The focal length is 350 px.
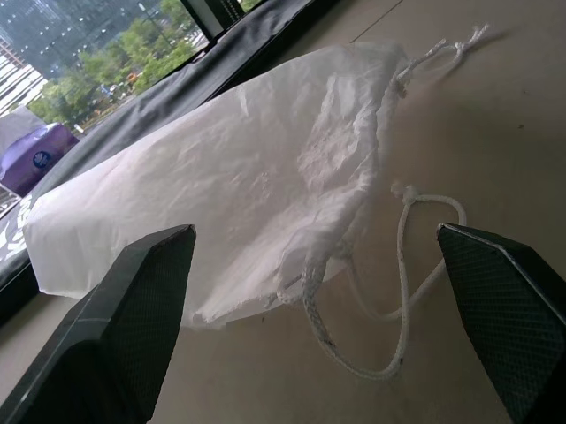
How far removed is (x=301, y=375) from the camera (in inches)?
5.08

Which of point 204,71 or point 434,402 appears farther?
point 204,71

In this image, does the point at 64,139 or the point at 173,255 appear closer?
the point at 173,255

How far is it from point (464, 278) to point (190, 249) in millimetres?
71

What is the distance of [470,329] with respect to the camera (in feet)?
0.276

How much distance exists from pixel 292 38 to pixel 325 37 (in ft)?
0.119

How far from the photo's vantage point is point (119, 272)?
0.069 meters

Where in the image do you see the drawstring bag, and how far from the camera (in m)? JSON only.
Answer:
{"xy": [239, 177], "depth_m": 0.157}

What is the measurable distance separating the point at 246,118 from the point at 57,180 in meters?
0.311

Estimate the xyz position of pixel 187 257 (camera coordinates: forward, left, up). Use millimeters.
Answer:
(91, 25, -11)

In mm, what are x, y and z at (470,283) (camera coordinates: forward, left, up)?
(85, -46, -17)

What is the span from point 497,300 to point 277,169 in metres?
0.098

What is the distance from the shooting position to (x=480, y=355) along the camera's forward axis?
79mm

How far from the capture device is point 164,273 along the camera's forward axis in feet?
0.251

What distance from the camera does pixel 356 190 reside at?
11.1 cm

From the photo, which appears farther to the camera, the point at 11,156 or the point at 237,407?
the point at 11,156

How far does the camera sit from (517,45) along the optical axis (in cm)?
19.3

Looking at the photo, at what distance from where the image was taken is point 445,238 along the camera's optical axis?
9.8 centimetres
